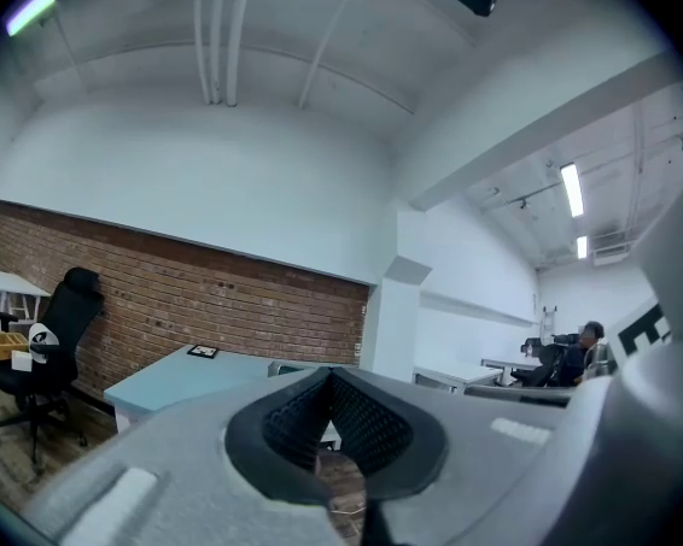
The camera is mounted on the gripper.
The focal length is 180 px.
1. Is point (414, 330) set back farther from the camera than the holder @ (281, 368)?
Yes.
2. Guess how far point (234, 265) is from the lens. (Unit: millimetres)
1171 millimetres.
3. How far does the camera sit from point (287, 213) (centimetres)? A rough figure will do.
126 centimetres.
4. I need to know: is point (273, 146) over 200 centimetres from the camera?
No.
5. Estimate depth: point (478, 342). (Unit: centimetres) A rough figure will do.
223 centimetres.
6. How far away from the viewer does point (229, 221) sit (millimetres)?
1081 millimetres.
